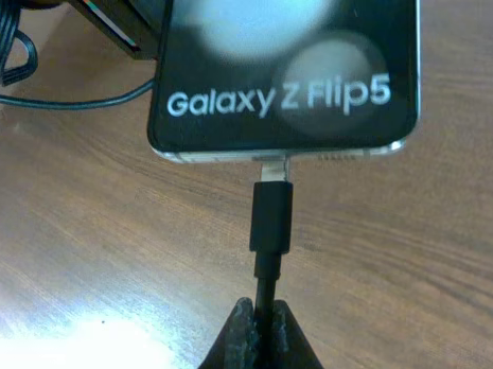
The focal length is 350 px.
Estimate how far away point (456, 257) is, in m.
0.250
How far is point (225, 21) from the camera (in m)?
0.097
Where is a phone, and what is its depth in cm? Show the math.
Location: (287, 74)
Edge pixels: (155, 81), (419, 81)
Size in the image = 419 - 155 = 264 px
True size ≈ 7.0 cm
Depth = focal length × true size / size in the image = 350 × 7.0 / 264 = 9.3 cm
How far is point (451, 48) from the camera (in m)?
0.314
